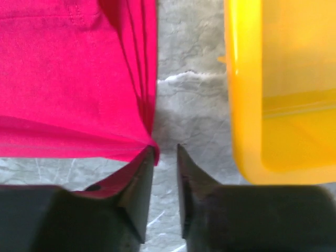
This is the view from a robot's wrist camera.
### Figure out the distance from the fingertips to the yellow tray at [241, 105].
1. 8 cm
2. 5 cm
1.

